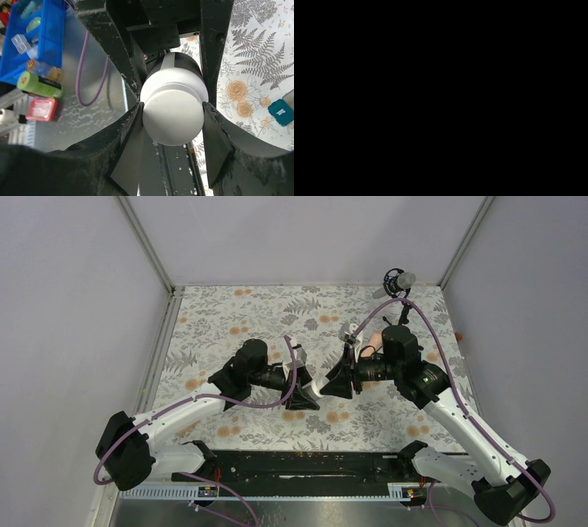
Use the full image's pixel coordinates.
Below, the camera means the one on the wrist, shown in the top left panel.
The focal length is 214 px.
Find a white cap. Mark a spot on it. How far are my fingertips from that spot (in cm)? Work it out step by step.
Where the fingertips would meet: pixel (173, 106), depth ≈ 14.9 cm
White cap: pixel (172, 114), depth ≈ 13.1 cm
Ahead = object depth − fingertip depth = 13.1 − 14.9 = -1.8 cm
Right of the fingertips ≈ 0.0 cm
Down from the fingertips ≈ 0.3 cm
Distance = √(ahead² + right² + down²) = √((-1.8)² + 0.0² + 0.3²) = 1.8 cm
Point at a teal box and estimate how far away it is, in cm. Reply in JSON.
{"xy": [280, 112], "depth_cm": 34.9}
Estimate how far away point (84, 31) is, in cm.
69.7
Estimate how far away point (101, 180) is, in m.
0.061
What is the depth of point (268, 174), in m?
0.048
